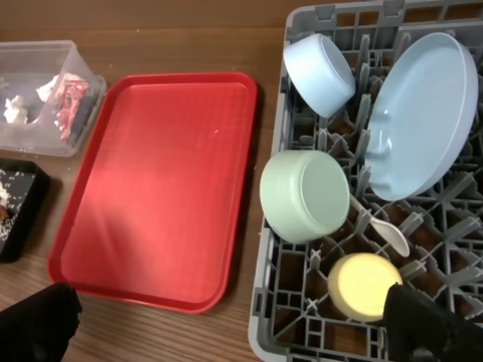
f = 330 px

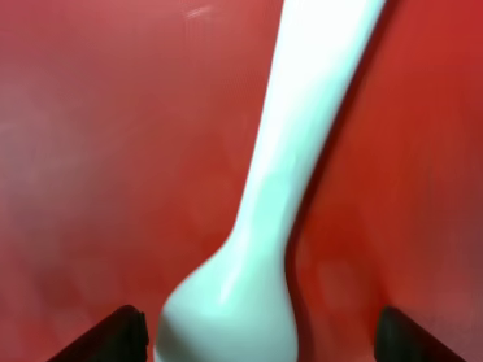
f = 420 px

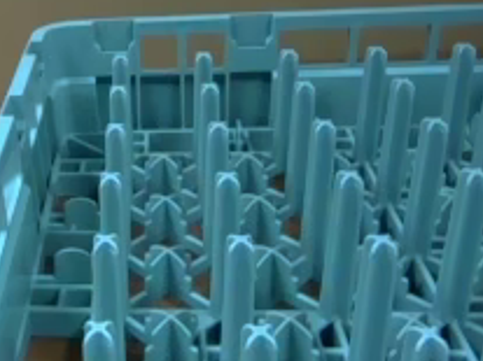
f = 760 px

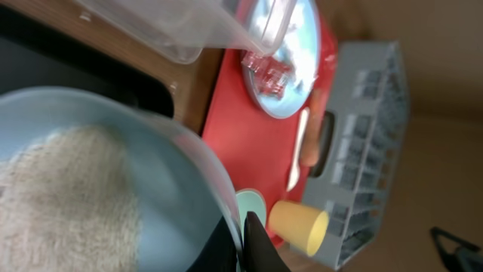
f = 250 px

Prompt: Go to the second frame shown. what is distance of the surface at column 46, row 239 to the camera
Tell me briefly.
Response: Roughly 114 millimetres.

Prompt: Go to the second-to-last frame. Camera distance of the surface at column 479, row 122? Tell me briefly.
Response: 544 millimetres, roughly.

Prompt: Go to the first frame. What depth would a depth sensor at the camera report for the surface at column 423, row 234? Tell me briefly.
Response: The surface at column 423, row 234 sits about 430 millimetres away.

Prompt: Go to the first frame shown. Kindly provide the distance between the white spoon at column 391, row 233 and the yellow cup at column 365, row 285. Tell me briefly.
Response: Somewhere around 128 millimetres.

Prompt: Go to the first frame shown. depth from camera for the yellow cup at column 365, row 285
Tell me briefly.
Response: The camera is 307 millimetres from the yellow cup at column 365, row 285.

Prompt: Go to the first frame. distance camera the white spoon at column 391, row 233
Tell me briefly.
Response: Maybe 409 millimetres.

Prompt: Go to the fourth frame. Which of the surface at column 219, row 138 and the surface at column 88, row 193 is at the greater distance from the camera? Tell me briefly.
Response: Probably the surface at column 219, row 138.

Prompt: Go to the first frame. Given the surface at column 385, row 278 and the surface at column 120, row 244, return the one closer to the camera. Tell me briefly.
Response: The surface at column 385, row 278.

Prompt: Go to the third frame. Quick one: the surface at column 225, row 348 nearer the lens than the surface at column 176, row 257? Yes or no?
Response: Yes

